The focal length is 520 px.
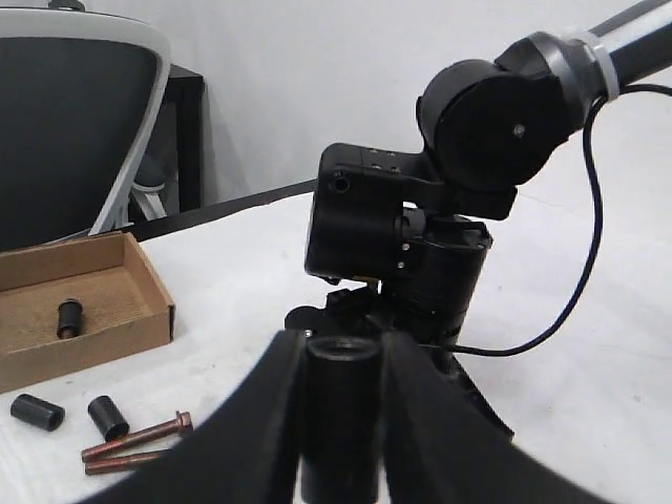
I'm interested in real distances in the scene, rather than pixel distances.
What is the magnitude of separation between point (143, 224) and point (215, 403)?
0.341m

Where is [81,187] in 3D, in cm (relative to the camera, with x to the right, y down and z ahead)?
(-39.6, -6.6, 81.1)

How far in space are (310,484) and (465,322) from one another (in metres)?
0.458

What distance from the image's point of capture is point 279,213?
742mm

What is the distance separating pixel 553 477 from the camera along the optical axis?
65mm

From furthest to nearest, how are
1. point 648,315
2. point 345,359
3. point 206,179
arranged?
1. point 206,179
2. point 648,315
3. point 345,359

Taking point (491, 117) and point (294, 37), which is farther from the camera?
point (294, 37)

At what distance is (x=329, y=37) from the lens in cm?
107.9

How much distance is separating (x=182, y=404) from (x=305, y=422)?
13.33 inches

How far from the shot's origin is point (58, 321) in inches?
18.96

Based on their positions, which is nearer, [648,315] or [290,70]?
[648,315]

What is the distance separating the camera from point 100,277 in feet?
1.803

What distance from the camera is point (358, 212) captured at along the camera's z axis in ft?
0.965

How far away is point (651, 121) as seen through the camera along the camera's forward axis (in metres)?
0.688

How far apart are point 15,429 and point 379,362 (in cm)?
37.6

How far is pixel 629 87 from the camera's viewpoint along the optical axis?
0.994 ft

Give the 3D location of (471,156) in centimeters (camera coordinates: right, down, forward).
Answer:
(7.4, -4.0, 28.3)

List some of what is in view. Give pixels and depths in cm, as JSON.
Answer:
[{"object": "cardboard box", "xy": [83, 341], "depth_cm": 42.0}]
